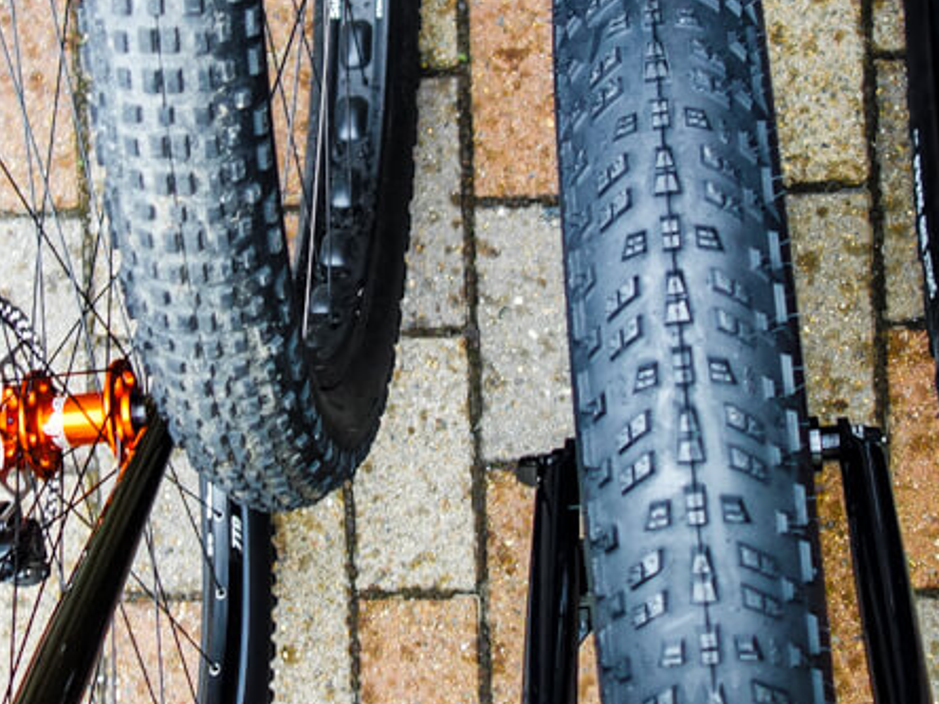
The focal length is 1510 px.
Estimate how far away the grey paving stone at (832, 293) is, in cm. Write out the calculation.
Edge pixels: (828, 192), (840, 415)
True span ≈ 33.4 cm
Span in pixels = √((840 - 828)² + (415 - 192)²) = 223 px
Distance = focal length × true span / span in pixels = 1510 × 33.4 / 223 = 226.2 cm
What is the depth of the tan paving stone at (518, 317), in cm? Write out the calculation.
Edge pixels: (514, 208), (526, 454)
True span ≈ 37.8 cm
Span in pixels = √((526 - 514)² + (454 - 208)²) = 246 px
Distance = focal length × true span / span in pixels = 1510 × 37.8 / 246 = 232.0 cm
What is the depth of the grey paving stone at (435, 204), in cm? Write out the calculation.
Edge pixels: (435, 78), (434, 331)
True span ≈ 39.1 cm
Span in pixels = √((435 - 434)² + (331 - 78)²) = 253 px
Distance = focal length × true span / span in pixels = 1510 × 39.1 / 253 = 233.4 cm
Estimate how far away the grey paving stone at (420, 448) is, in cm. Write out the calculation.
Edge pixels: (406, 336), (413, 588)
True span ≈ 38.9 cm
Span in pixels = √((413 - 406)² + (588 - 336)²) = 252 px
Distance = focal length × true span / span in pixels = 1510 × 38.9 / 252 = 233.1 cm
